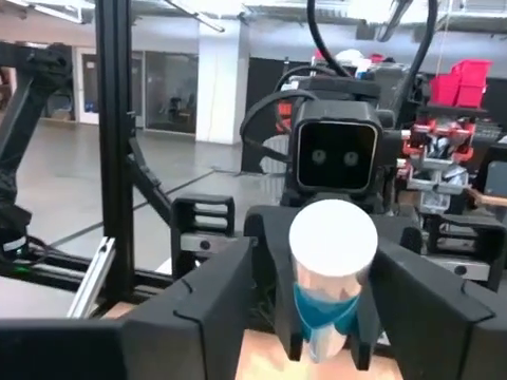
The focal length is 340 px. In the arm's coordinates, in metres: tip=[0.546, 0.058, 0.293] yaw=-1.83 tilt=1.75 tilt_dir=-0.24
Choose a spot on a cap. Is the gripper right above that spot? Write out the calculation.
Cap: at (333, 243)
Where the gripper would land: (299, 324)
Offset right in the image ≈ 0.003 m
Offset up in the image ≈ -0.023 m (measured in the arm's xy plane; from this camera angle, the point appears above the landing spot)
Image right, in the arm's axes = (cos(yaw), sin(yaw)) = (cos(-1.83), sin(-1.83)) = (-0.256, -0.967)
Image up, in the arm's axes = (-sin(yaw), cos(yaw)) = (0.967, -0.256)
Move = offset right × image right + offset up × image up = 0.003 × (-0.256, -0.967) + (-0.023) × (0.967, -0.256) = (-0.023, 0.003) m
Target = tip + move = (0.546, 0.058) + (-0.023, 0.003) = (0.523, 0.061) m
Length of the move = √((-0.023)² + 0.003²) = 0.023 m
Lined up (within 0.02 m)? 0.023 ≥ 0.02, so no
